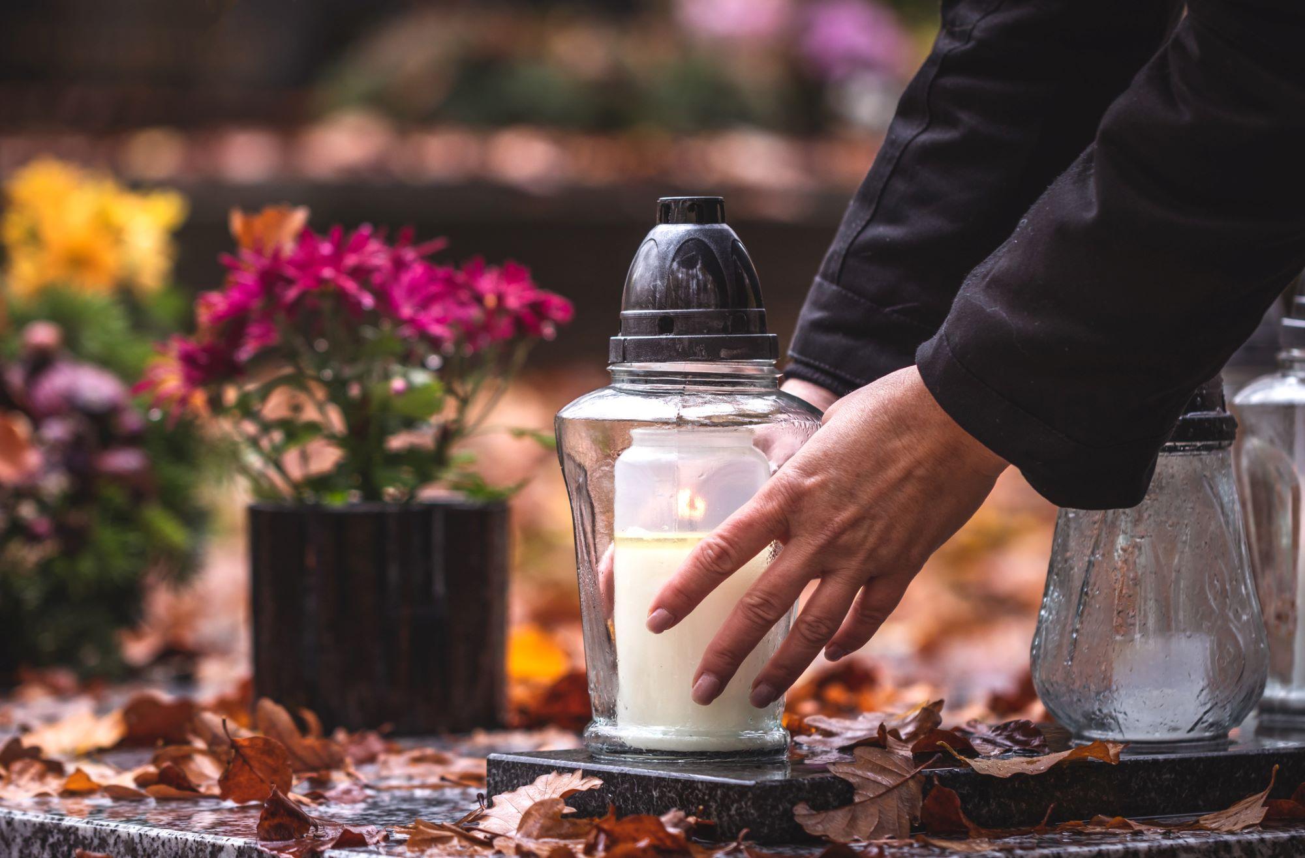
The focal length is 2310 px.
The photo places the black plastic lid near x=691, y=291 at a depth of 110cm.
Looking through the camera, the clear glass lantern near x=677, y=486 is about 109cm away.
Between the dark flower pot and the black jacket cuff near x=1036, y=438, the one lying at greater depth is the dark flower pot.
When point x=1296, y=113 and point x=1021, y=99 are compared by camera distance, the farther is point x=1021, y=99.
The distance from the camera to point x=756, y=675 is 109cm.
The depth at the white candle near x=650, y=557 is 109cm.
The range from the camera to point x=1283, y=250 is 102cm.
